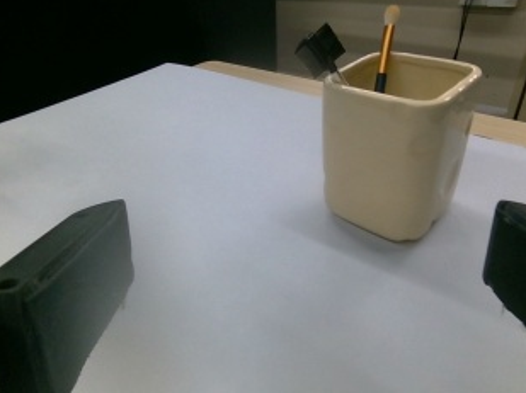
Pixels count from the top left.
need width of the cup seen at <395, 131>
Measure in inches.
3.8 inches or so.
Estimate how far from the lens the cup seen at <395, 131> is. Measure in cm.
Roughly 21.4 centimetres.
